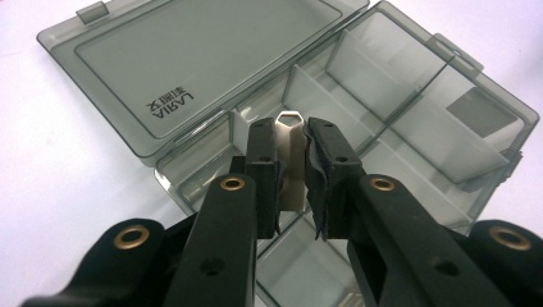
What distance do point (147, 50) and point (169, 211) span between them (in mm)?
119

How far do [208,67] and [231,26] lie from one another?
49 mm

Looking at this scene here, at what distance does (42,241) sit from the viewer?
0.147 m

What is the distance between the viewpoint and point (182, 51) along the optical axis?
202mm

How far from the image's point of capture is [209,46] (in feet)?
0.679

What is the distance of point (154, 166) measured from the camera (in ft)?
0.475

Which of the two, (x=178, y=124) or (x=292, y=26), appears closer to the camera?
(x=178, y=124)

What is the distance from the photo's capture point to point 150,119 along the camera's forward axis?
167 millimetres

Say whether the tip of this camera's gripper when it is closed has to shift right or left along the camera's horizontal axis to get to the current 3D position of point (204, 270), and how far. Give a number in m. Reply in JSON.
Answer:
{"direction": "left", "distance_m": 0.022}

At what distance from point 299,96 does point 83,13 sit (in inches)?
6.55

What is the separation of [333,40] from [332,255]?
138 mm

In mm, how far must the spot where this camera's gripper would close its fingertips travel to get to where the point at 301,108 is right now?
83

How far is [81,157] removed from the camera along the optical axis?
0.168 meters

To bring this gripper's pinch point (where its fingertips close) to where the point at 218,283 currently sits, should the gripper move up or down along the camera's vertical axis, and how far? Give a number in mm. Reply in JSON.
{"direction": "down", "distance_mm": 20}

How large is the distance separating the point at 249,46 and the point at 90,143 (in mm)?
128

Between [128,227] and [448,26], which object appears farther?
[448,26]

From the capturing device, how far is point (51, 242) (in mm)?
147

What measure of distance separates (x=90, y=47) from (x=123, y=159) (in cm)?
8.7

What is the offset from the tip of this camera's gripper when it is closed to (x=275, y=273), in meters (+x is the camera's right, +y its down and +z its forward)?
(-0.007, 0.065, 0.044)

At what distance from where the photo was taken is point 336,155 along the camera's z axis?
0.270 ft

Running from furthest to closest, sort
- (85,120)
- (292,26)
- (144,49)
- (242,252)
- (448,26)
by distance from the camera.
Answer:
(448,26) > (292,26) > (144,49) > (85,120) > (242,252)

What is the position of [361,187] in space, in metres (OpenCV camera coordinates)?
(0.024, 0.009, 0.073)

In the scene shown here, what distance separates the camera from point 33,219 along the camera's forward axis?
150 millimetres

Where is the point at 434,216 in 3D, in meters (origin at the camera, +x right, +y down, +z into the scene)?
(0.091, 0.035, 0.155)

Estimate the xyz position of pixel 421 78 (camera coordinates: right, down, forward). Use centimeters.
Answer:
(11.4, -5.7, 21.0)

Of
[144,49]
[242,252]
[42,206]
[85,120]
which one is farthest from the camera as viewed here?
[144,49]

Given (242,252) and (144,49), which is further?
(144,49)
